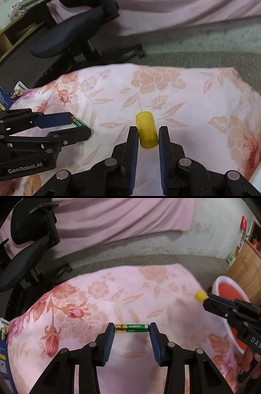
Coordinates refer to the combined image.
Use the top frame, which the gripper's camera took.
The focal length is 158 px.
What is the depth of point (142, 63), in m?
1.110
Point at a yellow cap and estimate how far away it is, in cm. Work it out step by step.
Location: (146, 133)
Edge pixels: (142, 111), (150, 148)
Size in pixels = sqrt((150 - 142)^2 + (148 - 111)^2) = 38 px
True size: about 3.2 cm
Depth = focal length * true size / size in pixels = 158 * 3.2 / 38 = 13.3 cm
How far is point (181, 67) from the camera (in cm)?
96.3
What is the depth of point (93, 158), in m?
0.154
